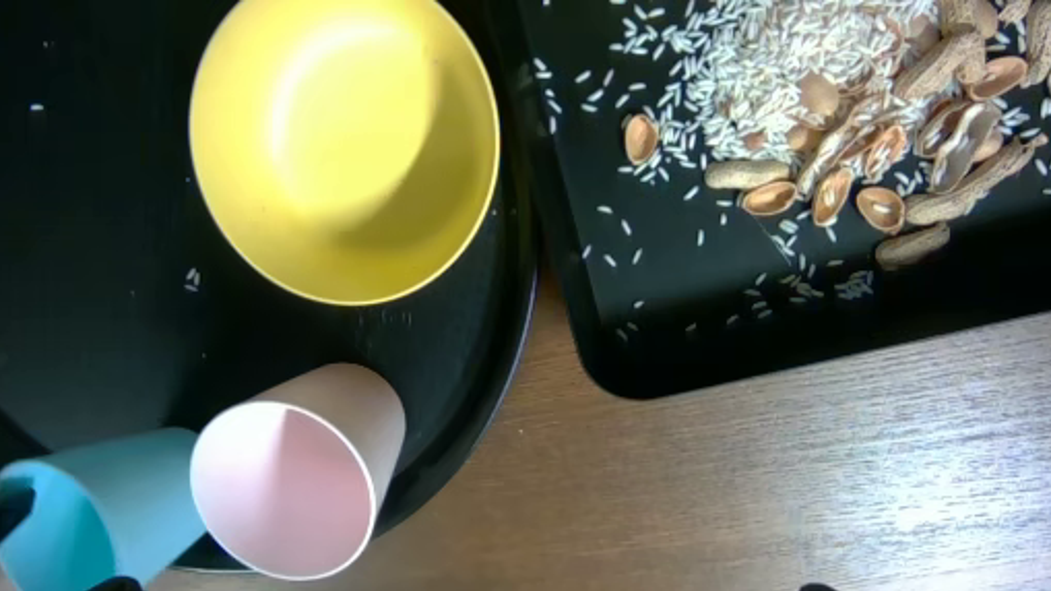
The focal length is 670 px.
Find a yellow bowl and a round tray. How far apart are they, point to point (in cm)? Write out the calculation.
Yellow bowl: pixel (343, 112), depth ≈ 28.5 cm
Round tray: pixel (19, 238), depth ≈ 33.8 cm
Difference across the image ≈ 18.0 cm
Depth difference = 33.8 − 28.5 = 5.3 cm
Total distance = √(difference across the image² + depth difference²) = √(18.0² + 5.3²) = 18.8 cm
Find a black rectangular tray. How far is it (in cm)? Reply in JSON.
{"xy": [1033, 259], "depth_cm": 26.1}
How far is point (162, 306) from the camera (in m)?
0.336
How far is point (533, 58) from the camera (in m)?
0.272
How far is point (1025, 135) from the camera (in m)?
0.251
